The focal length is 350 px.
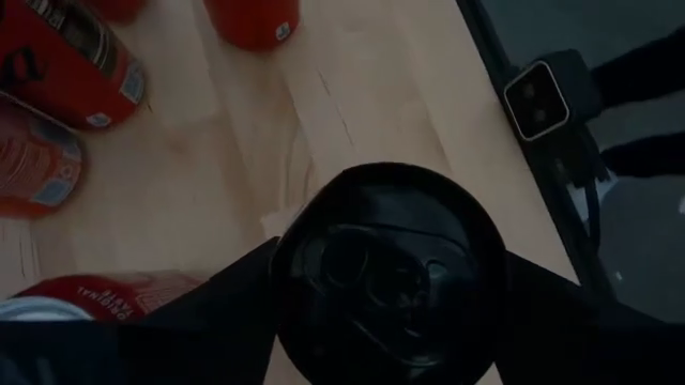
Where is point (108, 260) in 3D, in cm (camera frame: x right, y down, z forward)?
(-15.1, 4.1, 21.9)

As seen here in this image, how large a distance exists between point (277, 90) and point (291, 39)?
0.043 meters

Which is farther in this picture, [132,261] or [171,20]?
[171,20]

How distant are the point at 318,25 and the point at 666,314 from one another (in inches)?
12.81

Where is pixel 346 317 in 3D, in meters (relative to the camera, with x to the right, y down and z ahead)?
(0.000, 0.028, 0.080)

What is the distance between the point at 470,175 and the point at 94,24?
0.812 ft

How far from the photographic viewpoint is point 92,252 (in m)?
0.219

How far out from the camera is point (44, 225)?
8.66 inches

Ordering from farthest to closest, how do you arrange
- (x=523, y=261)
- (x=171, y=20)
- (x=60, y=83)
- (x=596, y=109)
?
(x=171, y=20) > (x=596, y=109) > (x=60, y=83) > (x=523, y=261)

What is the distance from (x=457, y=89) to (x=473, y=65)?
0.081 feet

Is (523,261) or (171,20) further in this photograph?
(171,20)

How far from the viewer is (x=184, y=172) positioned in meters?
0.233

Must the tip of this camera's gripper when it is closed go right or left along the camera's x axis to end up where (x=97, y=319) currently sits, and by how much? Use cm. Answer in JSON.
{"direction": "left", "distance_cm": 8.4}

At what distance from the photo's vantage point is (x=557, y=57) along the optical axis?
8.29 inches

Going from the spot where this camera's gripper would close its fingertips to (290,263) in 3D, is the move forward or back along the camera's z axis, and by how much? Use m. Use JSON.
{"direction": "back", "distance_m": 0.027}

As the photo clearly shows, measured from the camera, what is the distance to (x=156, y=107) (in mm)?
240

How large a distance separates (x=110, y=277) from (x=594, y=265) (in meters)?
0.288

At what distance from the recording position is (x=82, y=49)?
0.180m

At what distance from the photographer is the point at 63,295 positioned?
0.347 feet

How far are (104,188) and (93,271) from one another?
5.3cm

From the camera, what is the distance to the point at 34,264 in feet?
0.706

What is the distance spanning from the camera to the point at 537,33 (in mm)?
275

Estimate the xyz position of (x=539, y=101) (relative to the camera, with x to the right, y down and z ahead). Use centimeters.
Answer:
(12.6, -6.1, 22.2)

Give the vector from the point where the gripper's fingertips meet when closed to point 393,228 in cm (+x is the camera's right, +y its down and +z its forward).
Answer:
(0.1, -1.1, -2.7)

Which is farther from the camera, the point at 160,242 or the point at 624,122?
the point at 624,122

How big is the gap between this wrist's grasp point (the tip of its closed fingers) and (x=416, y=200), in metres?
0.032

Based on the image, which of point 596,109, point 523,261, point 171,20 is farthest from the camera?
point 171,20
